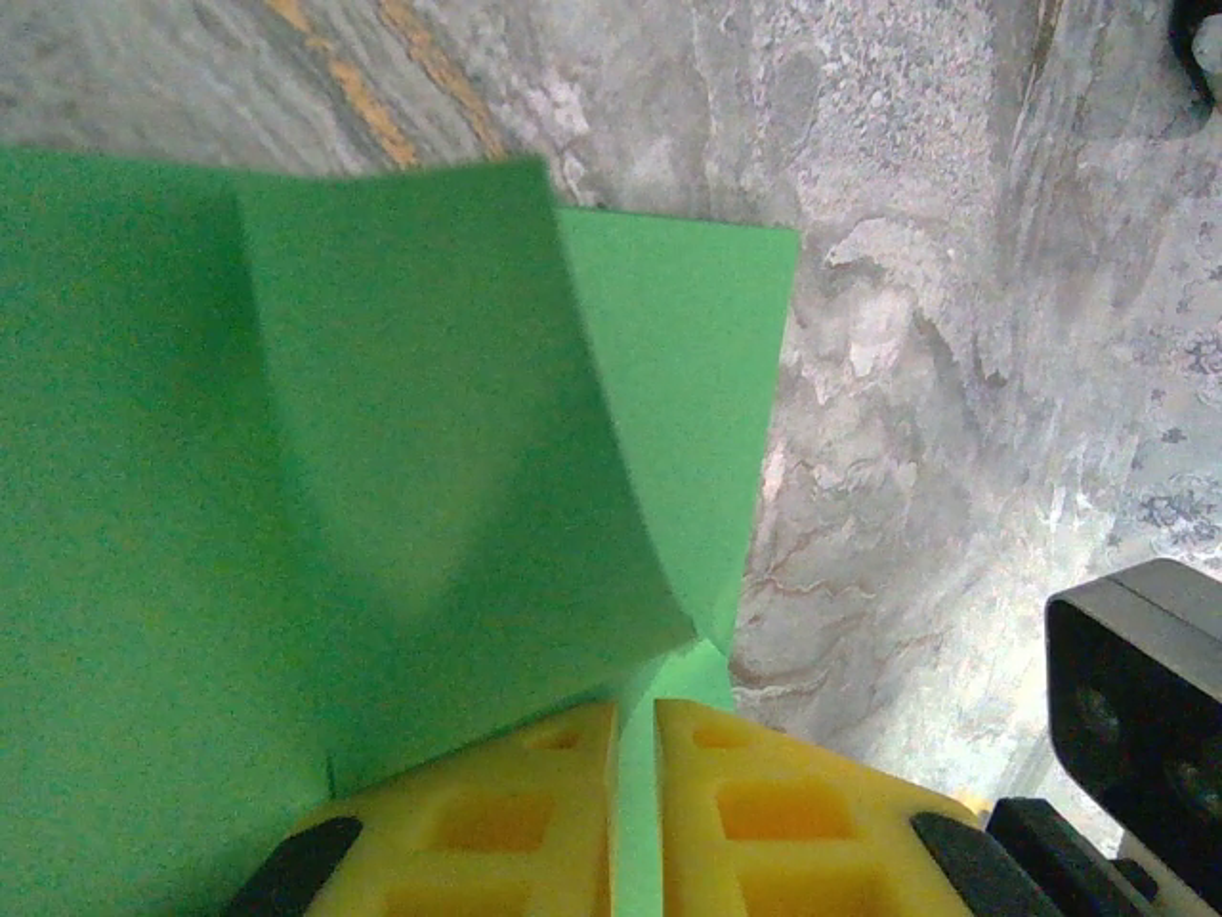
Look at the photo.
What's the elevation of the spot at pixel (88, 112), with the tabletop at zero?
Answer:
Approx. 0 millimetres.
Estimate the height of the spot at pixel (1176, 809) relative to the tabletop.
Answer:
Approx. 60 millimetres.
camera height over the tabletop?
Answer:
Approx. 54 millimetres.
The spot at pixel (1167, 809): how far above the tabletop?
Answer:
Approx. 59 millimetres.
